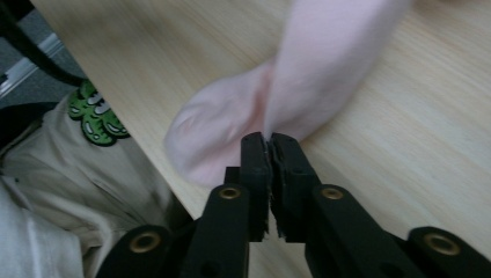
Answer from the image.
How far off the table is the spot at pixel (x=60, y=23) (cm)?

0.0

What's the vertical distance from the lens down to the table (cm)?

12.2

